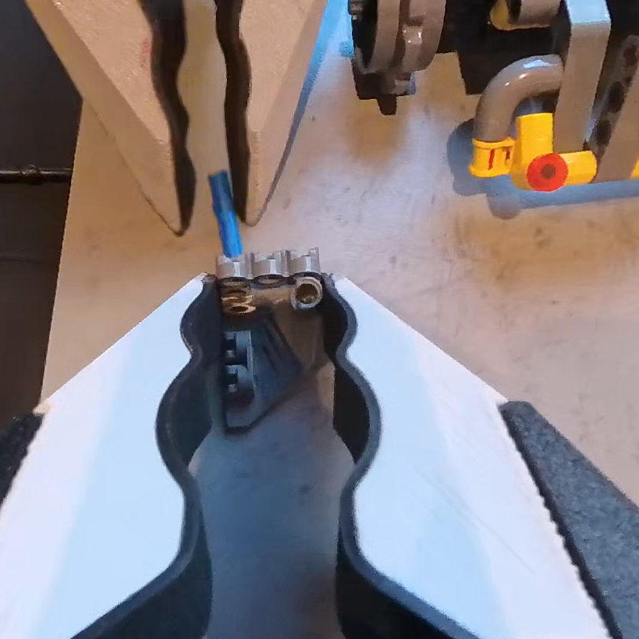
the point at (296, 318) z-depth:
148 millimetres
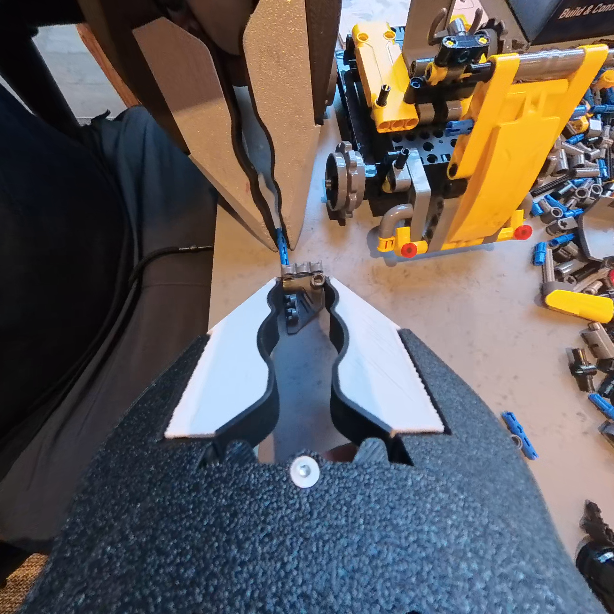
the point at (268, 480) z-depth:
50 millimetres
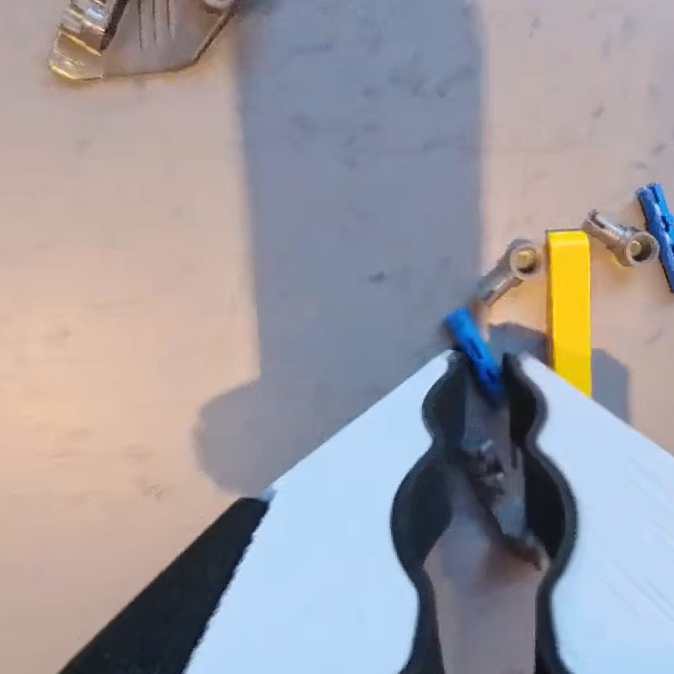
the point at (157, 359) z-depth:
159 millimetres
